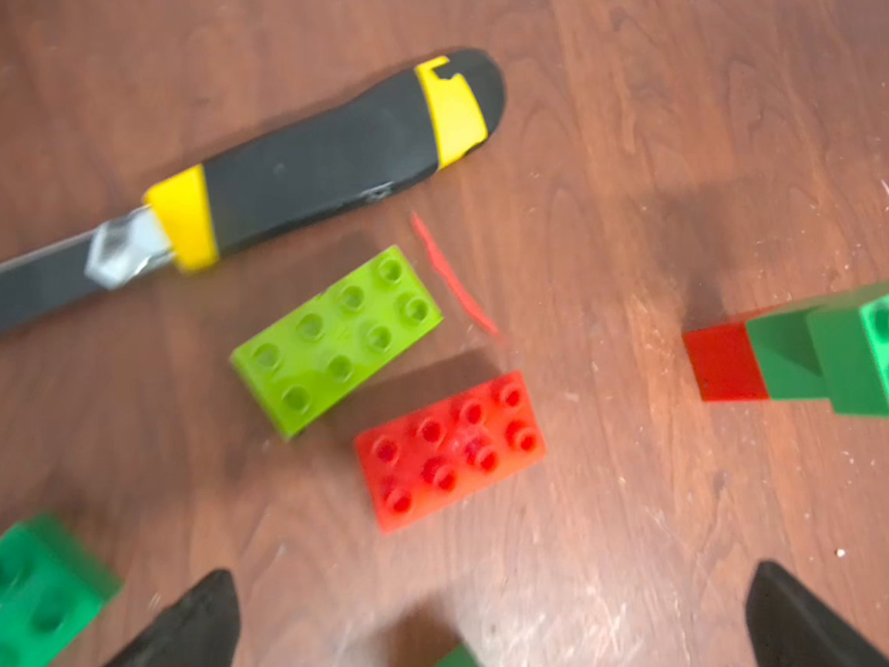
Were the small green brick at 352,328 moved across to the gripper's other side, would it appear left of the gripper in the image? no
Which direction, right or left, would you tug the lego at 34,589 to get it farther from the middle of the image? left
From the camera's view, which way should the gripper move to reach the lego at 34,589: right or left? left
